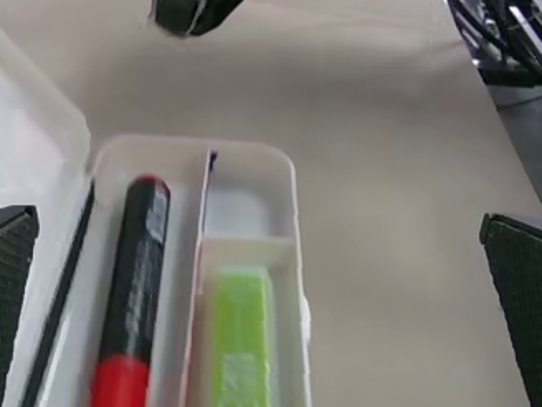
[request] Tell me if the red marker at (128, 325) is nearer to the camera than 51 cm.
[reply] yes
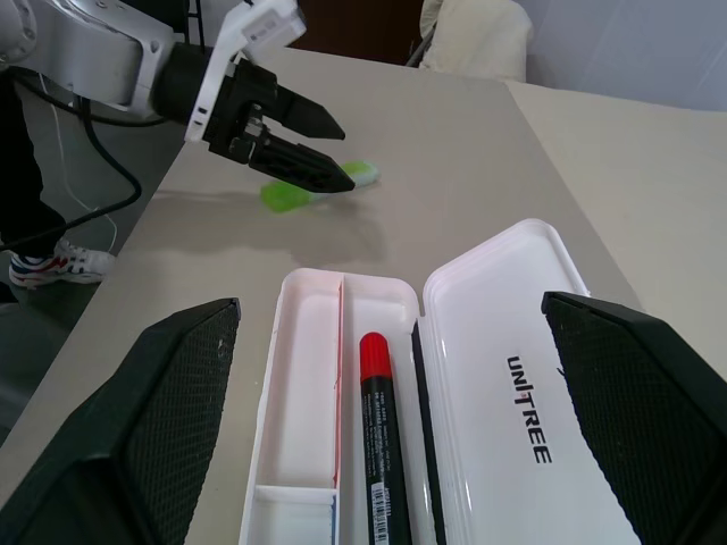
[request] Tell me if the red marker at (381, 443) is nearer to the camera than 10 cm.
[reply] no
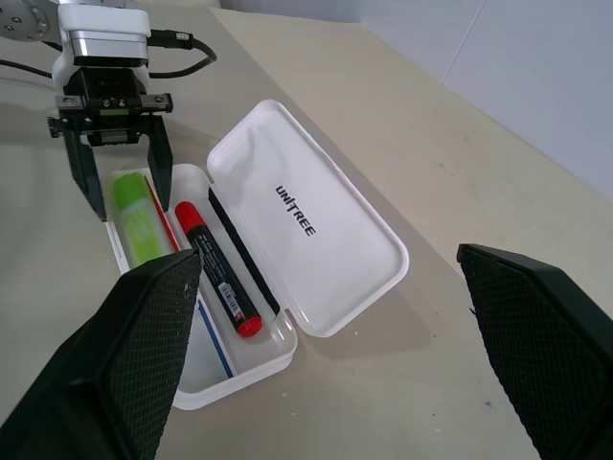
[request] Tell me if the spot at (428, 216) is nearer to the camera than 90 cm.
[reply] yes
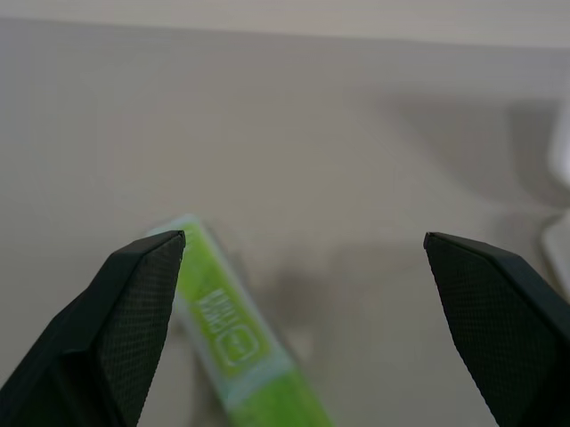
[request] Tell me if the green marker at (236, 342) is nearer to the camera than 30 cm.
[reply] yes
